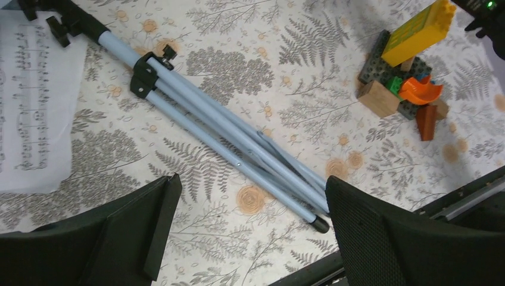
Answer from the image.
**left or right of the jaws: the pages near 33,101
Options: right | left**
left

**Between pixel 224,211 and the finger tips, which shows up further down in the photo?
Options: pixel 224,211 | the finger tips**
pixel 224,211

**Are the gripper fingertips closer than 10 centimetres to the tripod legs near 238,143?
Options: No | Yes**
No

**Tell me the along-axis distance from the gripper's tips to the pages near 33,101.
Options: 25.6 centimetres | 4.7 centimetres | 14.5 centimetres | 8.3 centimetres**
14.5 centimetres

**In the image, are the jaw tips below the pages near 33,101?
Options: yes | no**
yes

